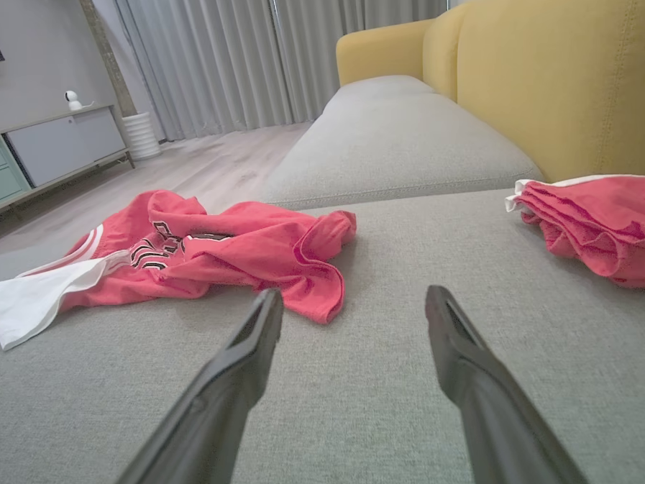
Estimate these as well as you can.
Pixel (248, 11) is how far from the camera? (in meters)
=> 3.409 m
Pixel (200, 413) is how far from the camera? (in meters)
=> 0.066 m
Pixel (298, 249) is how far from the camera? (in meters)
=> 0.283 m
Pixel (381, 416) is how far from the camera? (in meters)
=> 0.185 m
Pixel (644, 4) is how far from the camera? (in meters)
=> 0.419 m
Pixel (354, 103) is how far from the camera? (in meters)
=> 1.443 m
